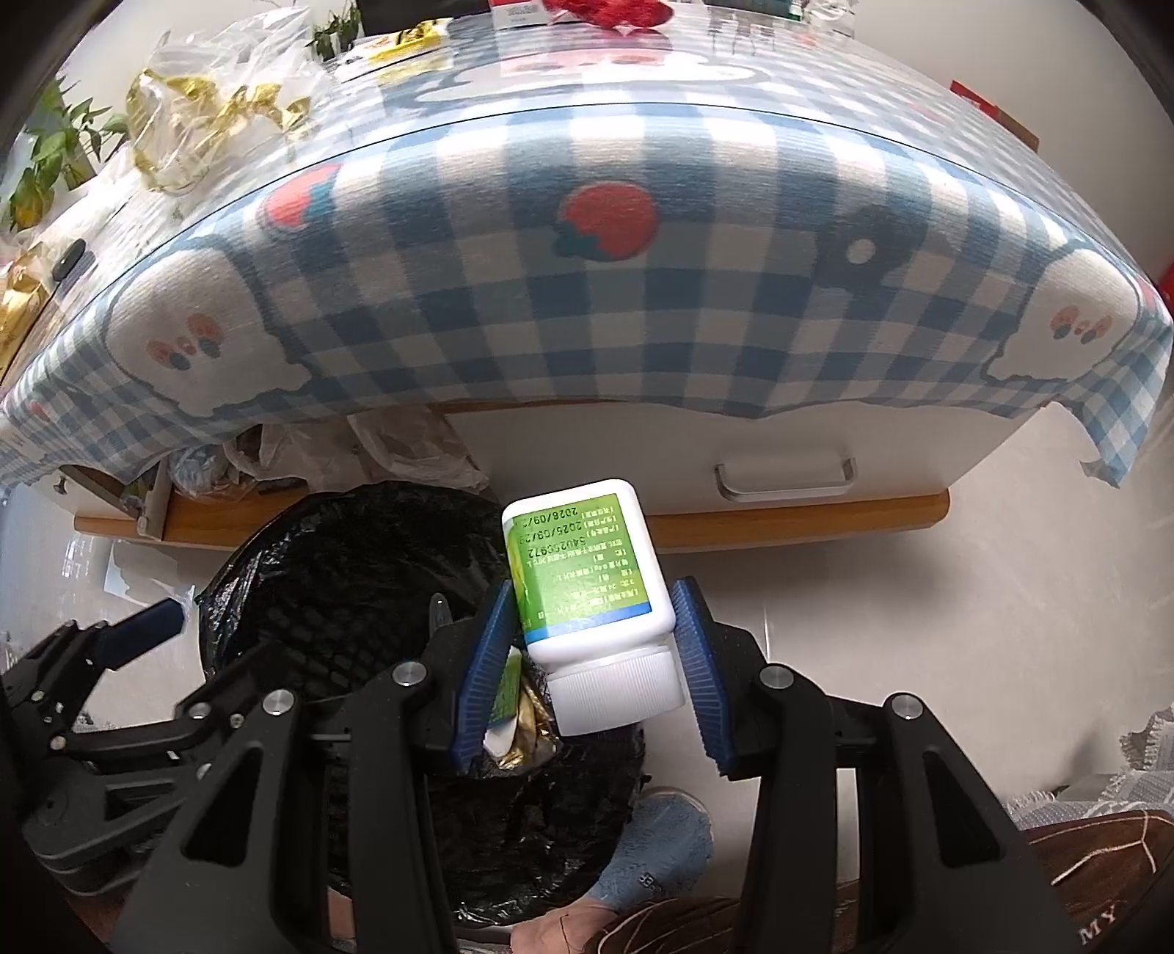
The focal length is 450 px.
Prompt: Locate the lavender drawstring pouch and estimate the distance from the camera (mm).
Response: The camera can't see the lavender drawstring pouch from here.

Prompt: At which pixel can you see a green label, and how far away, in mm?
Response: 587,579, 115 millimeters

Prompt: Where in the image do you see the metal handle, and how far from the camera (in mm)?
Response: 786,493, 283 millimeters

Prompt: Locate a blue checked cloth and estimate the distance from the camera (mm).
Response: 587,309, 115 millimeters

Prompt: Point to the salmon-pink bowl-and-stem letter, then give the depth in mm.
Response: The camera can't see the salmon-pink bowl-and-stem letter from here.

